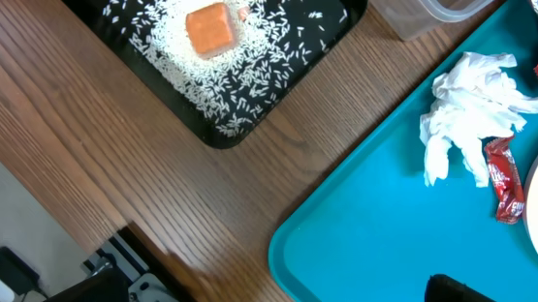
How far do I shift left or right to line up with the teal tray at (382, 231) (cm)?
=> Right: 10.7 cm.
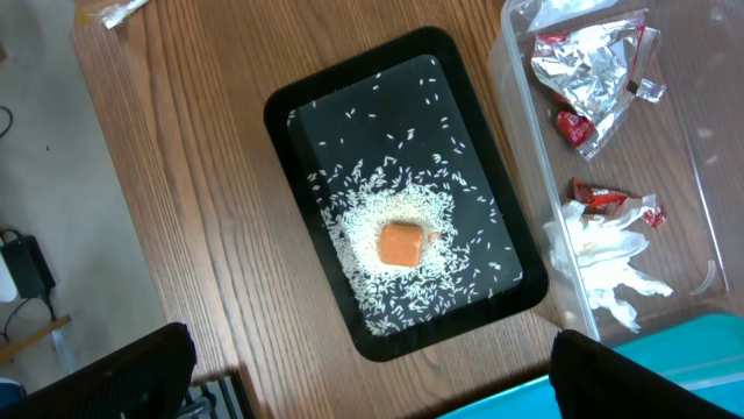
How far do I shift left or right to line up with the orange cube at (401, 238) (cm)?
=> Right: 2.7 cm.
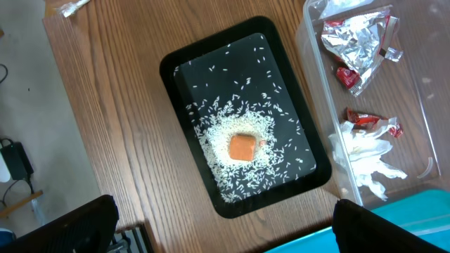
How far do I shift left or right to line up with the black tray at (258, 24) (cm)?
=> Right: 5.3 cm.
